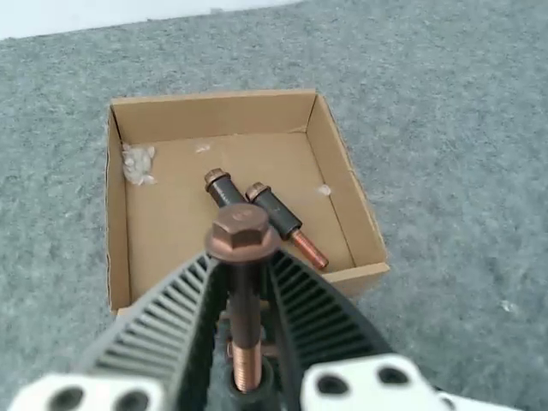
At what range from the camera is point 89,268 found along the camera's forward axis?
235mm

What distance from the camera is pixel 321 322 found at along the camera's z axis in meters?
0.089

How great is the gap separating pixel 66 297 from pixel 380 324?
7.18 inches

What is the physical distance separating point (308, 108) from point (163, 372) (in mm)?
241

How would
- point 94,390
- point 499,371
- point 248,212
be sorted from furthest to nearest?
point 499,371 → point 248,212 → point 94,390

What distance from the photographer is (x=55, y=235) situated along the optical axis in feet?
0.797

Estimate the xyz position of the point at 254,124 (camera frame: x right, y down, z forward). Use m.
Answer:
(-0.011, -0.059, 0.294)

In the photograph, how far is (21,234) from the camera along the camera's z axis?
241mm

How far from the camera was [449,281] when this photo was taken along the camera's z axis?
0.243m

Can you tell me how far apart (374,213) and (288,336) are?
0.620ft

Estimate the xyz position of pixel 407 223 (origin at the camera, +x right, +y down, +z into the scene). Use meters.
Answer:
(0.092, 0.014, 0.260)

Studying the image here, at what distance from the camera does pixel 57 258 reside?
0.776 ft

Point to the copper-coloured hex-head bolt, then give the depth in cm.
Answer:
(243, 290), 11.9 cm

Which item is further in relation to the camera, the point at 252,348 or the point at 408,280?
the point at 408,280

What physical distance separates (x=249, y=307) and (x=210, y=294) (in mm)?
27

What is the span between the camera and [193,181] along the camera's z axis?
277mm

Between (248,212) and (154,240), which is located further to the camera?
(154,240)

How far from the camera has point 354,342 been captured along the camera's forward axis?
0.086 metres
